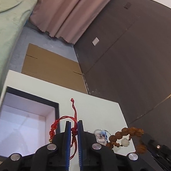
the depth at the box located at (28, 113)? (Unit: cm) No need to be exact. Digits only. 22
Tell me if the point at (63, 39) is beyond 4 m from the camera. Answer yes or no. No
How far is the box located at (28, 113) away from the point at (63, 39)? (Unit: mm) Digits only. 1764
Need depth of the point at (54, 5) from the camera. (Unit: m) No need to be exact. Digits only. 1.19
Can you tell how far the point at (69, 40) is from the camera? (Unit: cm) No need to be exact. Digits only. 164
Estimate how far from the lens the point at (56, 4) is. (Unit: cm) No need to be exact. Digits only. 117
